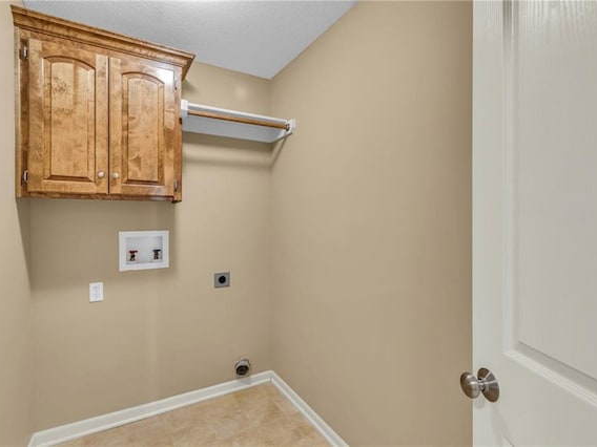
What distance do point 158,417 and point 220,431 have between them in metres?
0.49

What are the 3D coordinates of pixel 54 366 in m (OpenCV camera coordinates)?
(-1.52, 0.89, 1.87)

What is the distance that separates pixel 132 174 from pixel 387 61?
1500 millimetres

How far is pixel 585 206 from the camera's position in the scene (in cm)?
51

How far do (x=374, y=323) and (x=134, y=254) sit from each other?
166 cm

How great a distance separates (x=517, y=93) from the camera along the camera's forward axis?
653 millimetres

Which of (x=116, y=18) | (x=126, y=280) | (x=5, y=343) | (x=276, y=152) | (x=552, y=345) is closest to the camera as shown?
(x=552, y=345)

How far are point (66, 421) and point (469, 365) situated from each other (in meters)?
2.34

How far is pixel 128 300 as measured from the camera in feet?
6.87

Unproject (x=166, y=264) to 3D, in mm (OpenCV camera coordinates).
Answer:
(-957, 300, 2204)

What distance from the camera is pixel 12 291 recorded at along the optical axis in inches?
57.3

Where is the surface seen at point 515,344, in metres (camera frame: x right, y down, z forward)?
(0.47, 0.26, 0.67)

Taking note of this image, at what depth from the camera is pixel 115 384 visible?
2042mm

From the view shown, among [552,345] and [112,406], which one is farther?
[112,406]

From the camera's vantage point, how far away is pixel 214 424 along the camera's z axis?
2.03 metres

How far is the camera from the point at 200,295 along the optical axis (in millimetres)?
2332

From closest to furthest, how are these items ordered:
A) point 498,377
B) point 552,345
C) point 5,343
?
1. point 552,345
2. point 498,377
3. point 5,343

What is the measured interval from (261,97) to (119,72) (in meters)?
1.10

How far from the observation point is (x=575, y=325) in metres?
0.54

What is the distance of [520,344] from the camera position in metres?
0.66

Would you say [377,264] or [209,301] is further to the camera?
[209,301]

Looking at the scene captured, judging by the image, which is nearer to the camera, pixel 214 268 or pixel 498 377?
pixel 498 377

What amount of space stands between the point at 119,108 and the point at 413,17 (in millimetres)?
1583
